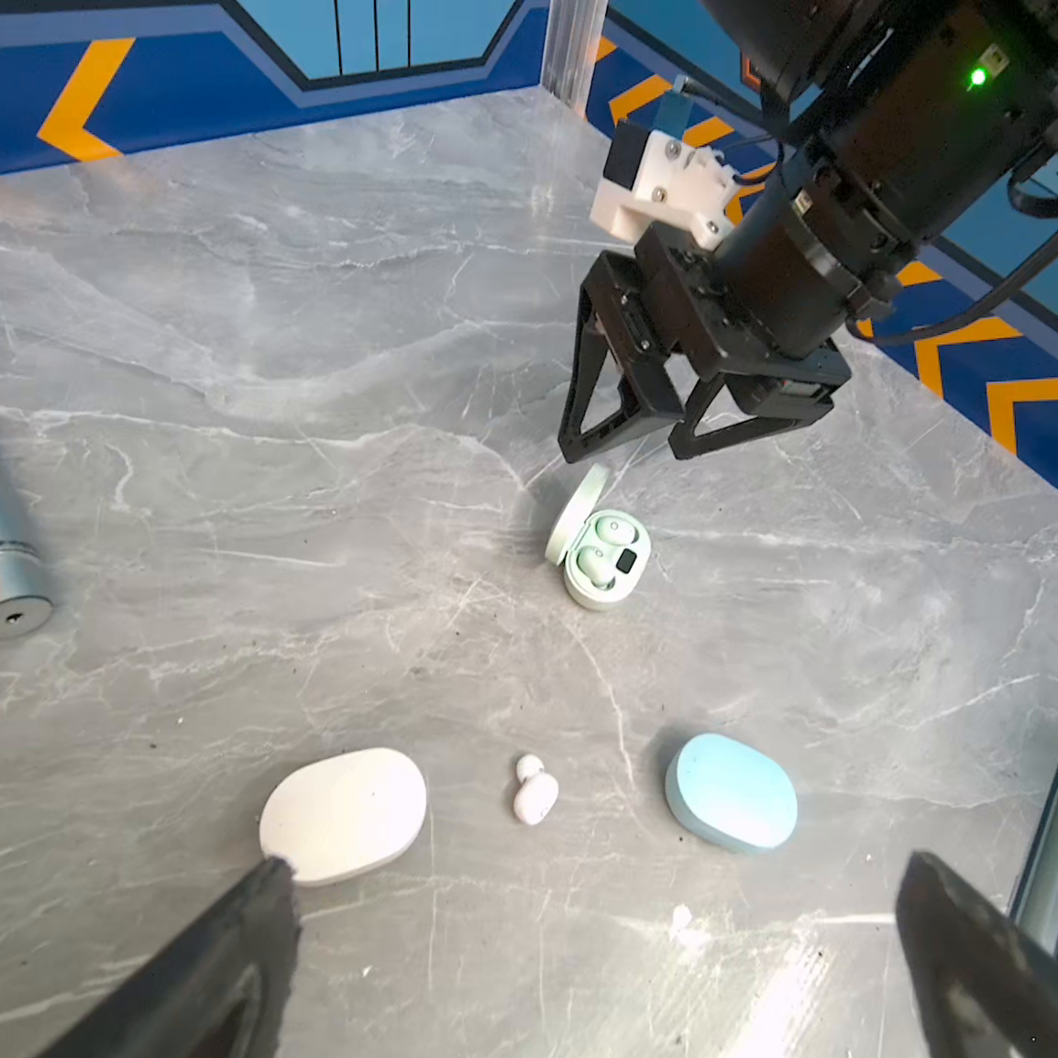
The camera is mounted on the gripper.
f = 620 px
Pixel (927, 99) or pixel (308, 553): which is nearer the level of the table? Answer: pixel (308, 553)
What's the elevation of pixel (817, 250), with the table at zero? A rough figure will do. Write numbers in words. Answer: seven inches
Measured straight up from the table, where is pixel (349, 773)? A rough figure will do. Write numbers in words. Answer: one inch
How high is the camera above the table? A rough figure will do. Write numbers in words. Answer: eleven inches
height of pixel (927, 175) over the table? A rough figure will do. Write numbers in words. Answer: nine inches
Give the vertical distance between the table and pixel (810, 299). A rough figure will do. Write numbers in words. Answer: seven inches
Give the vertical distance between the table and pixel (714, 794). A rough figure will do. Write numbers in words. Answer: one inch
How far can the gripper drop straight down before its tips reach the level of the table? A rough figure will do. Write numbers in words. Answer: seven inches
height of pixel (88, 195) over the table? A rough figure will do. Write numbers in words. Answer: zero inches
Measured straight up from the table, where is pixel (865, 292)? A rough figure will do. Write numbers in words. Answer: seven inches
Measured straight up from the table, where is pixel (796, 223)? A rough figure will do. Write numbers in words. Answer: eight inches
